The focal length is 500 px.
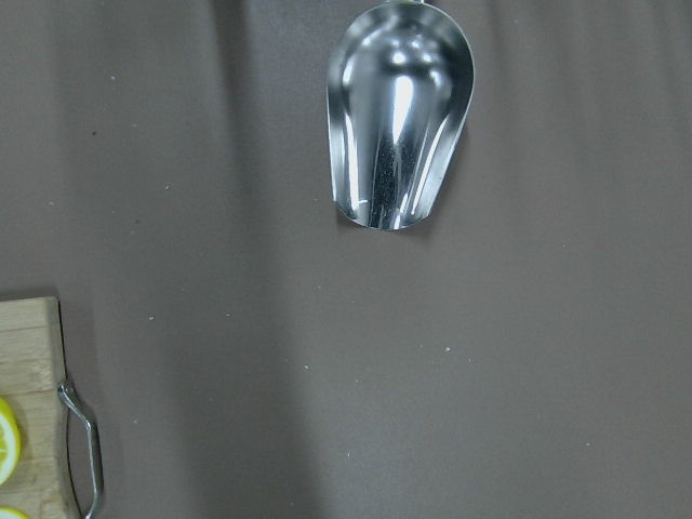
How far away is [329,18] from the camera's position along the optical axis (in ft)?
1.22

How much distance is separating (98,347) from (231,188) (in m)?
0.15

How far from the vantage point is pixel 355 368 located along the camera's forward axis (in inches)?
14.33

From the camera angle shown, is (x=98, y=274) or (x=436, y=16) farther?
(x=98, y=274)

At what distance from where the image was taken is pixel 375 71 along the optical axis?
339mm

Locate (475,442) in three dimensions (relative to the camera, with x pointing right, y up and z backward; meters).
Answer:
(0.092, -0.134, -0.361)

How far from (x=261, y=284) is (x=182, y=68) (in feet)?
0.56

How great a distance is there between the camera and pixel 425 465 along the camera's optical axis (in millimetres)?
361

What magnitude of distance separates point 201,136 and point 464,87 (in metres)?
0.19

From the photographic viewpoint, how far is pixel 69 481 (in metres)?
0.36

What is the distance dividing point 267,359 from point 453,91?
229 mm

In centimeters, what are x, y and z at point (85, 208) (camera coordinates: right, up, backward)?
(-19.3, 3.7, -36.9)

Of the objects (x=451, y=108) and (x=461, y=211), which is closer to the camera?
(x=451, y=108)

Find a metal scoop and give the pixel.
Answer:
[400,120]

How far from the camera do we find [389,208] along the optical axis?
13.81 inches

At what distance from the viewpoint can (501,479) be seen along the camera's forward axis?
360 millimetres

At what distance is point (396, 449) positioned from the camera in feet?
1.19
